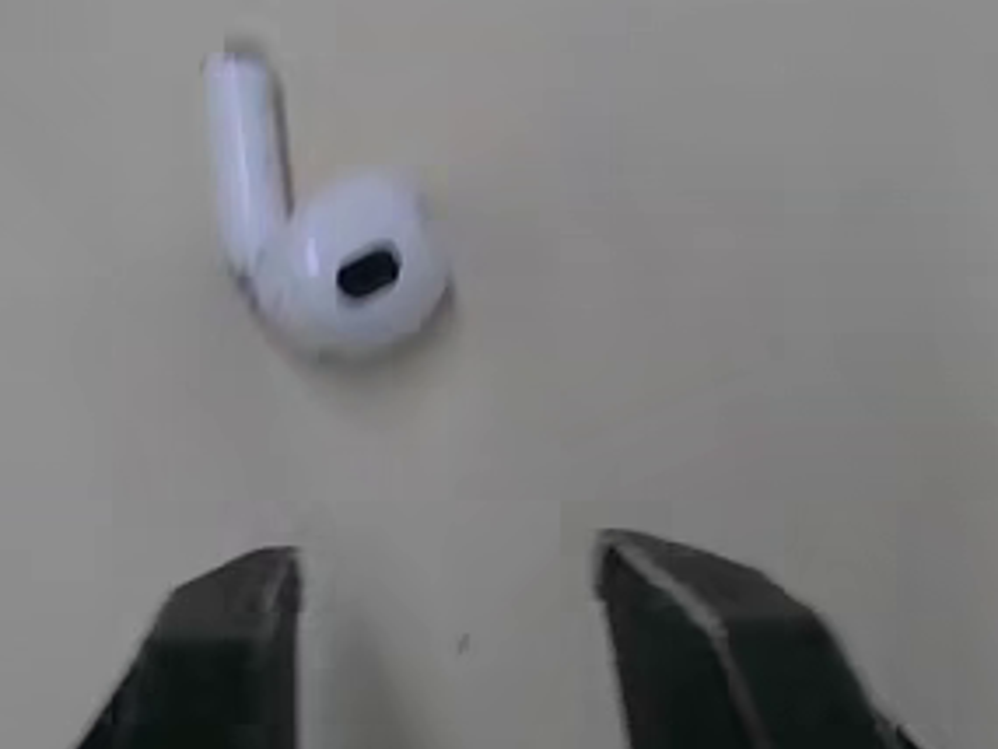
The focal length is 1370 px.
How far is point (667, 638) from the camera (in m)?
0.083
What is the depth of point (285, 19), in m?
0.129
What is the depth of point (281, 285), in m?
0.124
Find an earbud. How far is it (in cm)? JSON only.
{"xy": [330, 236], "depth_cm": 12.3}
